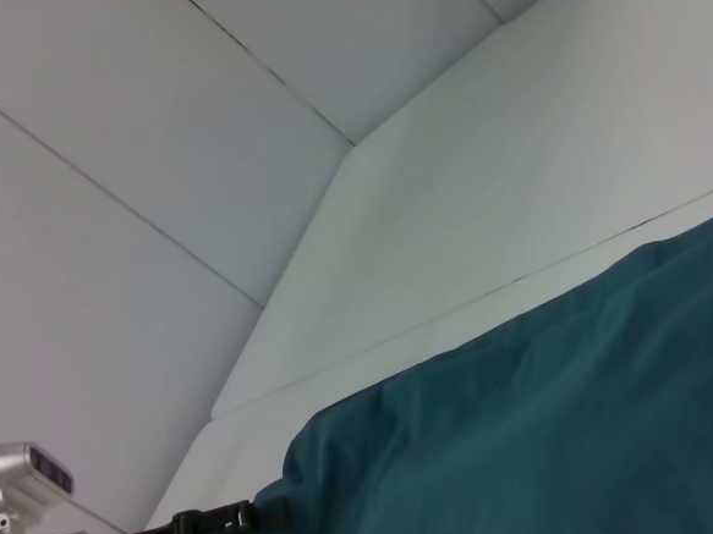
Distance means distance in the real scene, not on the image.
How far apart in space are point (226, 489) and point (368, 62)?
71.0cm

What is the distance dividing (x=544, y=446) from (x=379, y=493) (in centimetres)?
15.9

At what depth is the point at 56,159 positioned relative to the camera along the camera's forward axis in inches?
41.40

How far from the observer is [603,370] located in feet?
1.444

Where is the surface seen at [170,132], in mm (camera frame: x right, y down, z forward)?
(-290, -210, 1159)

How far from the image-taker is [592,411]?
1.402 feet

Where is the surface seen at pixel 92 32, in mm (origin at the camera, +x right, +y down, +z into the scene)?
(-397, -353, 1120)

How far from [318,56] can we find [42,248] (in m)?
0.527

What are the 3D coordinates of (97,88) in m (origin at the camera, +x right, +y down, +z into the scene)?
(-0.385, -0.266, 1.108)

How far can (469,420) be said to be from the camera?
521mm

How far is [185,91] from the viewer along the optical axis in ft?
3.901

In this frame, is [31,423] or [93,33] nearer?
[31,423]

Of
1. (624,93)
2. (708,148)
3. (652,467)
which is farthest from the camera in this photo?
(624,93)

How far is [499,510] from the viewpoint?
1.402 feet

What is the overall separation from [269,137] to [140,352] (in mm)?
433

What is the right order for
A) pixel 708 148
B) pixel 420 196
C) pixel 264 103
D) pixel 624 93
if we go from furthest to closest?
pixel 264 103, pixel 420 196, pixel 624 93, pixel 708 148

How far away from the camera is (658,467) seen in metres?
0.364

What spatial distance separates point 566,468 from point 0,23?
99.4 cm

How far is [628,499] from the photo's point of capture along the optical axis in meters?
0.367

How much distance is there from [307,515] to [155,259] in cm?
61.8

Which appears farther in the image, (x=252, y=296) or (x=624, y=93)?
(x=252, y=296)

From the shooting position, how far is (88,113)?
1092mm

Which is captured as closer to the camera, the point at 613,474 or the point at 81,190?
the point at 613,474
